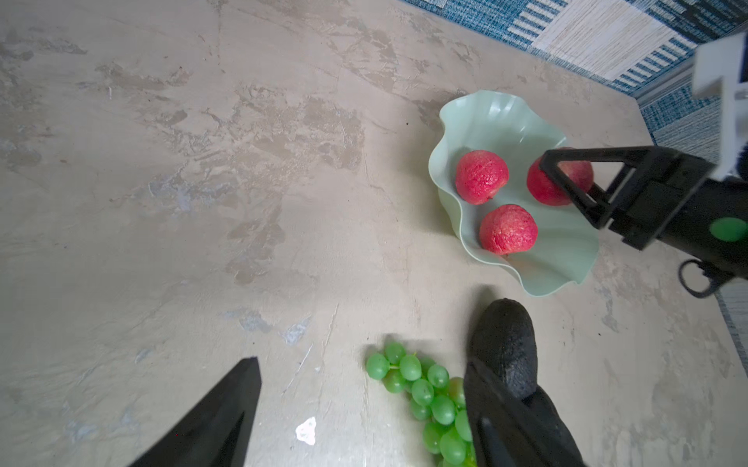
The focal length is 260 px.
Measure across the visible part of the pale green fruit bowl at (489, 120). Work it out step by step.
Actual size: about 22.0 cm
Edge pixels: (476, 92), (546, 295)
Apparent size = sqrt((546 - 476)^2 + (295 - 92)^2) = 215 px
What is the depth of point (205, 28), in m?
0.287
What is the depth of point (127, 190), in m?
0.217
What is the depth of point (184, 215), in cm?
22.5
